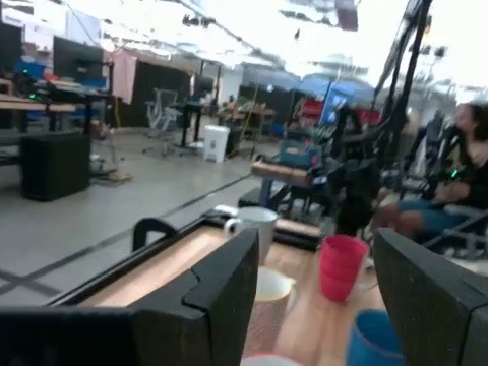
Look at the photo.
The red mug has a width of 0.07 m.
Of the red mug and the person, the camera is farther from the person.
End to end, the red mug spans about 0.13 m.
